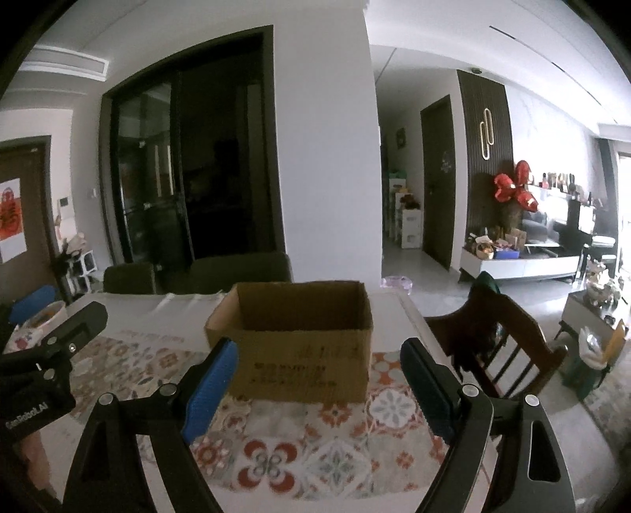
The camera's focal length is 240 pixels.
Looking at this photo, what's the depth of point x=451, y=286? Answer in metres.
2.27 meters
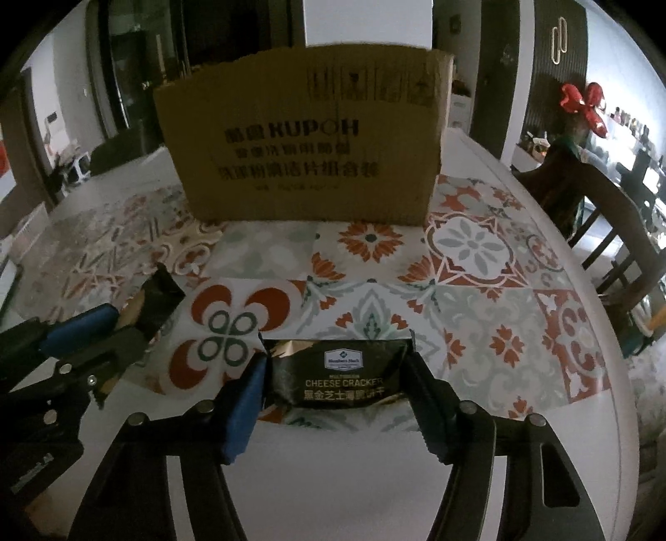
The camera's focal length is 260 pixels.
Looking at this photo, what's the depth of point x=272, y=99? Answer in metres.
0.14 meters
